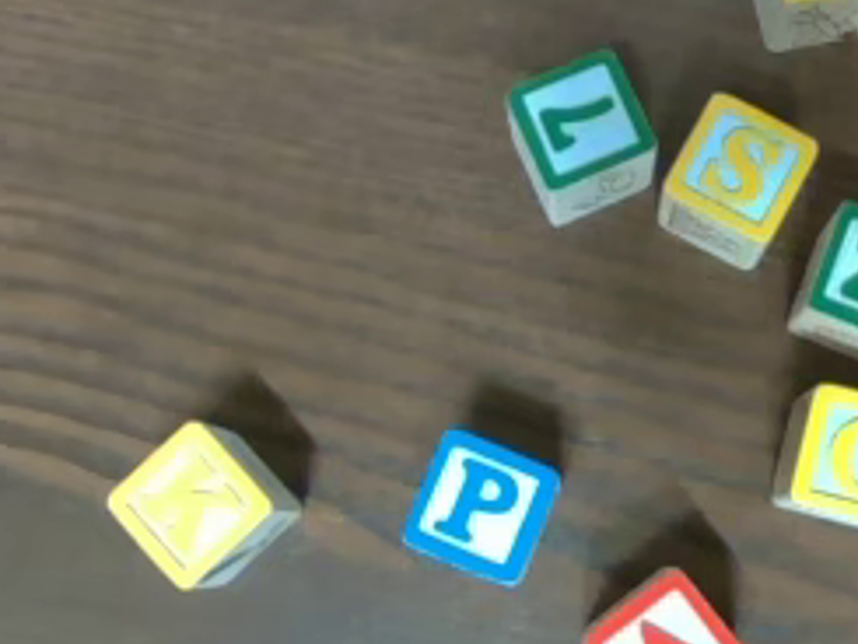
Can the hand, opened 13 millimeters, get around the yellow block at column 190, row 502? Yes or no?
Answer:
No
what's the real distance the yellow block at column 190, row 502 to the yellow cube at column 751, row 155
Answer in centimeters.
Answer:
Approx. 16.2 centimeters
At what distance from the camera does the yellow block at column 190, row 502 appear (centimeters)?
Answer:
Approx. 27.5 centimeters
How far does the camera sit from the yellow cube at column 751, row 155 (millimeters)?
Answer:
Approx. 284 millimeters
